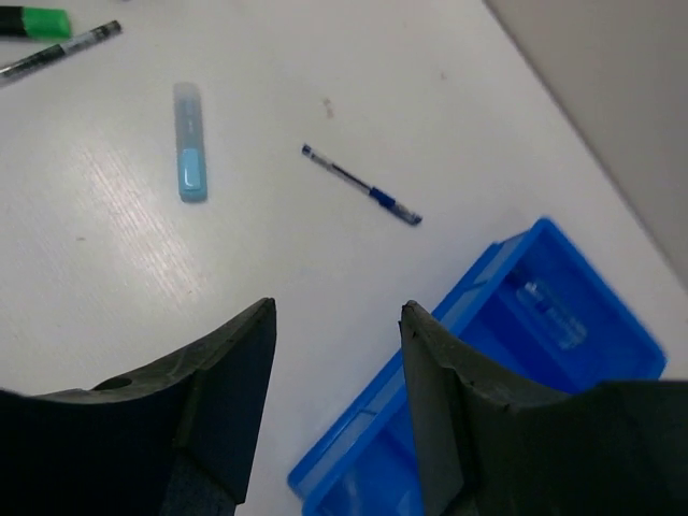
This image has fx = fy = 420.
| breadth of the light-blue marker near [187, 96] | 2.4 cm |
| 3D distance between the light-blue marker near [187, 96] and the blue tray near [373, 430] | 34.9 cm |
